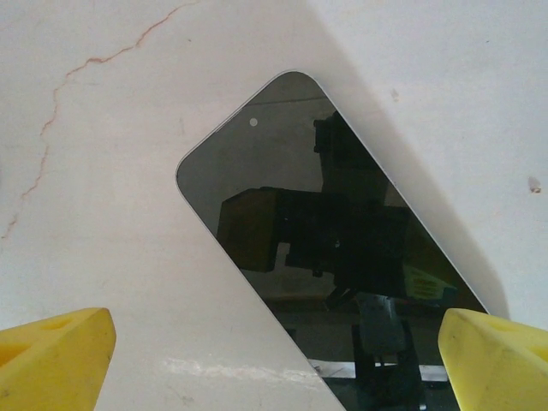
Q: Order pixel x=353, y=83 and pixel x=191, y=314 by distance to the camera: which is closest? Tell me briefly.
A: Of pixel x=191, y=314 and pixel x=353, y=83, the one nearer the lens is pixel x=353, y=83.
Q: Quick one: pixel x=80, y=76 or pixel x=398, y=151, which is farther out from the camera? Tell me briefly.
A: Between pixel x=398, y=151 and pixel x=80, y=76, the greater distance from the camera belongs to pixel x=80, y=76.
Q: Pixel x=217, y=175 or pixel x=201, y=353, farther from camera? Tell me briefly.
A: Between pixel x=217, y=175 and pixel x=201, y=353, the one lying at greater depth is pixel x=201, y=353.
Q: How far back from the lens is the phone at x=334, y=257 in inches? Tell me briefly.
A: The camera sees the phone at x=334, y=257 at a depth of 5.2 in.
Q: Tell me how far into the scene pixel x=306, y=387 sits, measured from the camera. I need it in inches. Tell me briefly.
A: Measured from the camera, pixel x=306, y=387 is 6.0 in away.
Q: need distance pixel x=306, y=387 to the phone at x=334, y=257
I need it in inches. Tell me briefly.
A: A straight line from pixel x=306, y=387 to the phone at x=334, y=257 would be 2.6 in long.
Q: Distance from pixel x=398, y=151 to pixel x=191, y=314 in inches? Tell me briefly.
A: The segment joining pixel x=191, y=314 and pixel x=398, y=151 has a length of 4.6 in.
